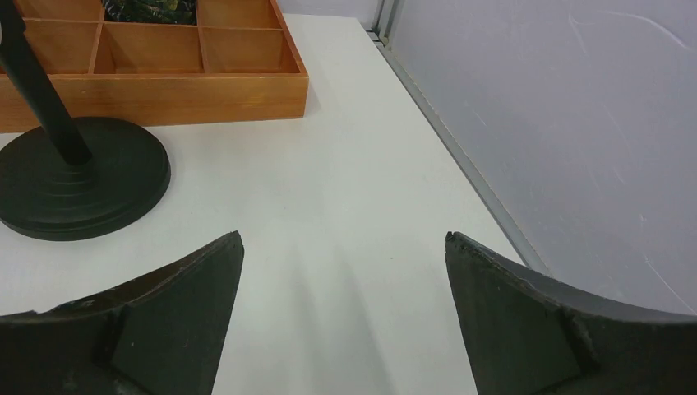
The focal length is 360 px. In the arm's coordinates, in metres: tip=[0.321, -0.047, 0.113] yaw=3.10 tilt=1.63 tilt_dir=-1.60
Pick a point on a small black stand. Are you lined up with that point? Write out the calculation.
Small black stand: pixel (85, 164)
Going straight down, the gripper lands at: (311, 333)
Offset right in the picture ≈ -0.173 m
Offset up in the picture ≈ 0.100 m
Picture right, in the arm's axes = (cos(yaw), sin(yaw)) = (cos(3.10), sin(3.10)) = (-0.999, 0.042)
Picture up, in the arm's axes = (-sin(yaw), cos(yaw)) = (-0.042, -0.999)
Move = offset right * picture right + offset up * picture up = -0.173 * (-0.999, 0.042) + 0.100 * (-0.042, -0.999) = (0.169, -0.107) m
New position = tip + move = (0.321, -0.047) + (0.169, -0.107) = (0.490, -0.154) m
Distance to move = sqrt(0.169^2 + (-0.107)^2) = 0.200 m
Lined up (within 0.02 m)? 0.200 >= 0.02, so no
